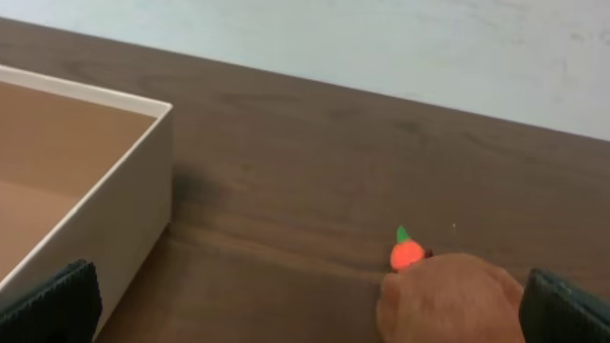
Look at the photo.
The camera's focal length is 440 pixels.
Prompt: Side offset from my fingertips to the brown plush seen at (451, 319)?
Response: 0.073 m right

Prompt: Give me the range from the camera to the brown plush seen at (451, 319).
Response: 0.219 m

Prompt: Tell me the up/down offset of the brown plush seen at (451, 319) relative to the end effector's line of sight in the wrist image.
Response: 0.101 m down

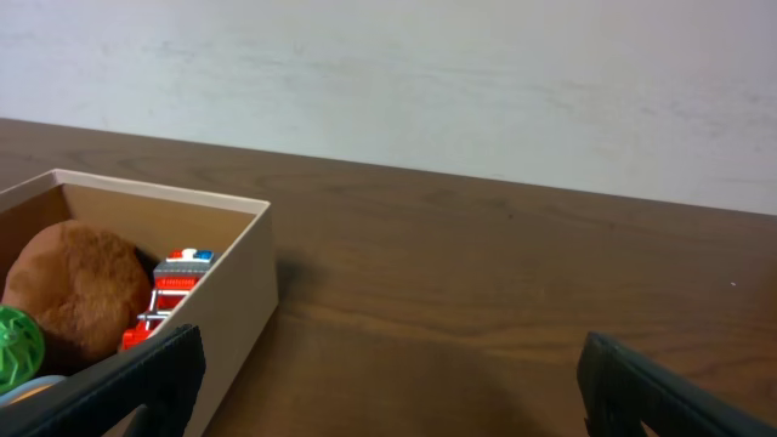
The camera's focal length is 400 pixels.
Prompt: Side offset from my fingertips to the plush seen at (75, 291)?
Response: 0.194 m left

Prompt: Give me the range from the camera to the plush seen at (75, 291).
Response: 0.244 m

